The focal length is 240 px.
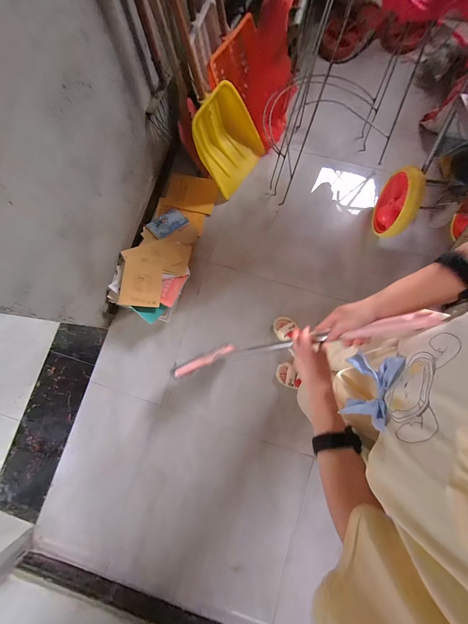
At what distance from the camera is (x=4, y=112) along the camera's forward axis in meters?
0.63

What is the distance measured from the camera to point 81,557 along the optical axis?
1067 millimetres

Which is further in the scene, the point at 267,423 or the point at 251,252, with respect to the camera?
the point at 251,252

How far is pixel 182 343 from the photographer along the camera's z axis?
128.3cm

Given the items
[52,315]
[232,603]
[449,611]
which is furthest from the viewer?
[232,603]

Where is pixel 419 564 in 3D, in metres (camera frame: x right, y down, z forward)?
(0.141, 0.193, 0.180)

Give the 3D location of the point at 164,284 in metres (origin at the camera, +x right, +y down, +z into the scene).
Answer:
(-0.336, -0.131, 1.134)

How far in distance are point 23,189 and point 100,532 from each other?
1.44 m

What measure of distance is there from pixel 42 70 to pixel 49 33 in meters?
0.09

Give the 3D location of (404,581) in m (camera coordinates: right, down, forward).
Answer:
(0.136, 0.215, 0.188)

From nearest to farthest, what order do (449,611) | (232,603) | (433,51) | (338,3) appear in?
(449,611), (232,603), (338,3), (433,51)

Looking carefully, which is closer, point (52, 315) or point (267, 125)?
point (52, 315)

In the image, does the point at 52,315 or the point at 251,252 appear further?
the point at 251,252

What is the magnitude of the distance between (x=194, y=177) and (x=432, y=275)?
1.35 meters

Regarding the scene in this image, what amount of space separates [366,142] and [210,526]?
2.06m

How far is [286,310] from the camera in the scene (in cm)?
134.0

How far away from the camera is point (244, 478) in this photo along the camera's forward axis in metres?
1.10

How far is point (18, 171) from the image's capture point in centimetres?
69.6

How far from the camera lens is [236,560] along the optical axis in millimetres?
1009

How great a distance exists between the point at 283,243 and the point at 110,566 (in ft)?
5.75

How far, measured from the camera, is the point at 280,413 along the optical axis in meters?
1.19

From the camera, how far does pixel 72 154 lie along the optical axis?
0.79 metres

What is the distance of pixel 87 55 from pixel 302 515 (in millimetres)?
1941
